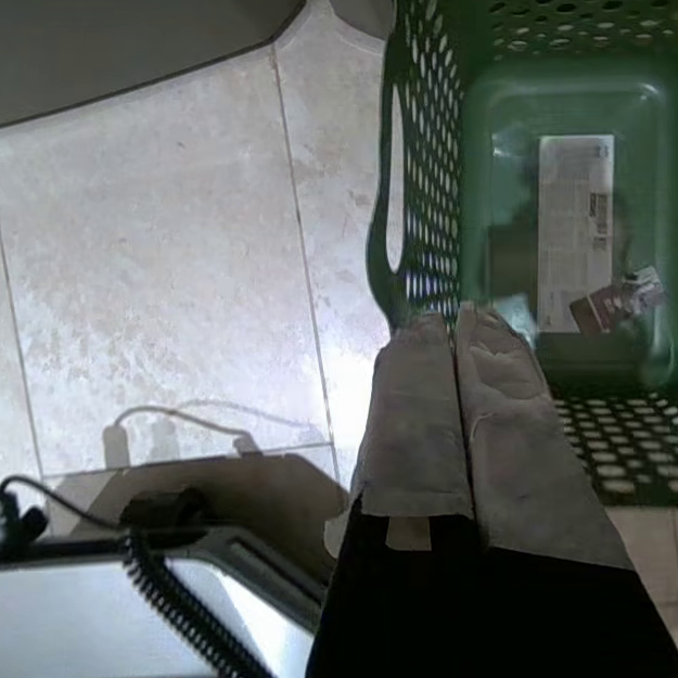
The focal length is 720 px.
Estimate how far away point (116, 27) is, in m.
0.573
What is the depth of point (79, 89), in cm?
66.6
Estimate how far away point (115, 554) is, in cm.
50.5
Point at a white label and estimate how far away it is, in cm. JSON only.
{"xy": [571, 261], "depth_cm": 67.5}
